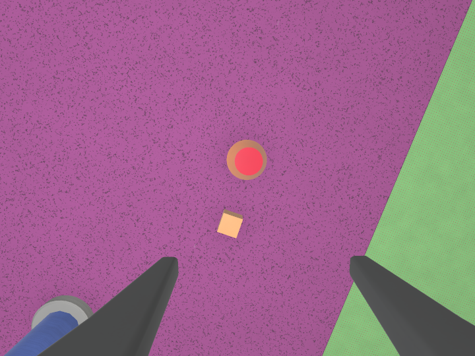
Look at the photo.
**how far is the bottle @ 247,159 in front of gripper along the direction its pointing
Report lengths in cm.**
Approx. 22.1 cm.

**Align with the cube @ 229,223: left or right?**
Left.

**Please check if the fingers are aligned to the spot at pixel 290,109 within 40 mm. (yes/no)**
No.

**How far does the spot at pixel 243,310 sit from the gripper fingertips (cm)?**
Approx. 42.1 cm.

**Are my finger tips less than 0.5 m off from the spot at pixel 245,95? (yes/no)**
Yes.

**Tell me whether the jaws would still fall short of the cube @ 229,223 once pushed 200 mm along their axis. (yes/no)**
Yes.

